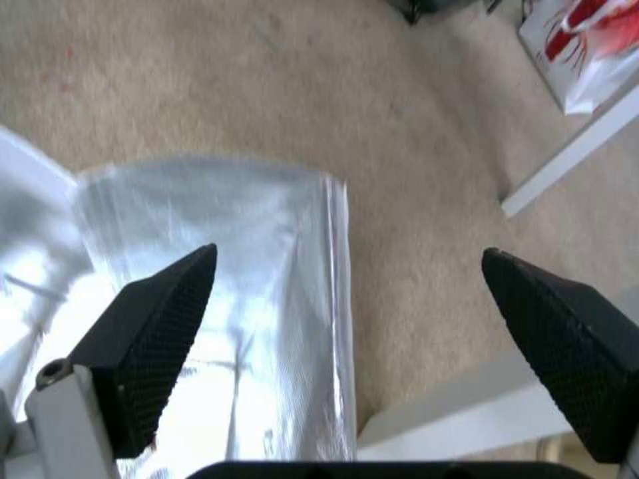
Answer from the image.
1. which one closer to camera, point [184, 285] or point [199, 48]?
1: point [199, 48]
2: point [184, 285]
2
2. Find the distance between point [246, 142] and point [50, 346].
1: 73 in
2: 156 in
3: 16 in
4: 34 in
3
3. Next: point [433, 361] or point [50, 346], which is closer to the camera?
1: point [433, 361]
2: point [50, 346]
2
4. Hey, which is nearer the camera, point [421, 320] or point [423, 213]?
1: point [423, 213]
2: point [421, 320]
2
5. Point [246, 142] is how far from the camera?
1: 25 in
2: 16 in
1
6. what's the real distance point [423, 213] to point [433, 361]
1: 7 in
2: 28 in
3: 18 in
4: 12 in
4
